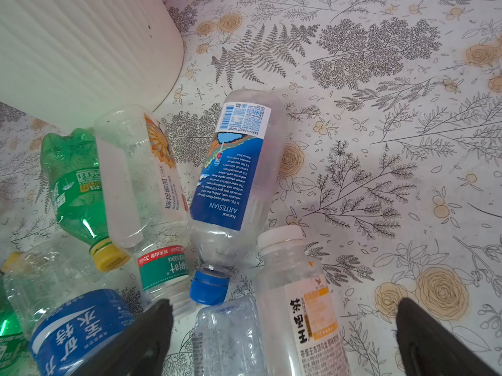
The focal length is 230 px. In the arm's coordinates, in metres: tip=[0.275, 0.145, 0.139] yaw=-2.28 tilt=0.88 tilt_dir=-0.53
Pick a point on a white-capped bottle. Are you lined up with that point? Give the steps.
White-capped bottle: at (307, 366)
Going straight down, the gripper lands at: (303, 301)
Error right in the image ≈ 0.002 m
Error up in the image ≈ -0.035 m
Image right, in the arm's axes = (cos(yaw), sin(yaw)) = (cos(-2.28), sin(-2.28)) = (-0.651, -0.759)
Image up, in the arm's axes = (-sin(yaw), cos(yaw)) = (0.759, -0.651)
Move = error right × image right + error up × image up = 0.002 × (-0.651, -0.759) + (-0.035) × (0.759, -0.651) = (-0.028, 0.021) m
Goal = tip + move = (0.275, 0.145) + (-0.028, 0.021) = (0.247, 0.166) m
Length of the move = √((-0.028)² + 0.021²) = 0.035 m
Lined up (within 0.02 m)? 0.035 ≥ 0.02, so no
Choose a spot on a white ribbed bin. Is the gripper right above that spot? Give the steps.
White ribbed bin: at (69, 48)
Going straight down, the gripper lands at: (303, 301)
Error right in the image ≈ -0.208 m
Error up in the image ≈ 0.205 m
Image right, in the arm's axes = (cos(yaw), sin(yaw)) = (cos(-2.28), sin(-2.28)) = (-0.651, -0.759)
Image up, in the arm's axes = (-sin(yaw), cos(yaw)) = (0.759, -0.651)
Move = error right × image right + error up × image up = -0.208 × (-0.651, -0.759) + 0.205 × (0.759, -0.651) = (0.291, 0.024) m
Goal = tip + move = (0.275, 0.145) + (0.291, 0.024) = (0.566, 0.169) m
Length of the move = √(0.291² + 0.024²) = 0.292 m
Lined up (within 0.02 m)? 0.292 ≥ 0.02, so no
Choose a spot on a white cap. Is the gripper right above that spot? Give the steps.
White cap: at (287, 233)
Going straight down, the gripper lands at: (303, 301)
Error right in the image ≈ -0.012 m
Error up in the image ≈ 0.046 m
Image right, in the arm's axes = (cos(yaw), sin(yaw)) = (cos(-2.28), sin(-2.28)) = (-0.651, -0.759)
Image up, in the arm's axes = (-sin(yaw), cos(yaw)) = (0.759, -0.651)
Move = error right × image right + error up × image up = -0.012 × (-0.651, -0.759) + 0.046 × (0.759, -0.651) = (0.043, -0.021) m
Goal = tip + move = (0.275, 0.145) + (0.043, -0.021) = (0.318, 0.124) m
Length of the move = √(0.043² + (-0.021)²) = 0.048 m
Lined up (within 0.02 m)? 0.048 ≥ 0.02, so no
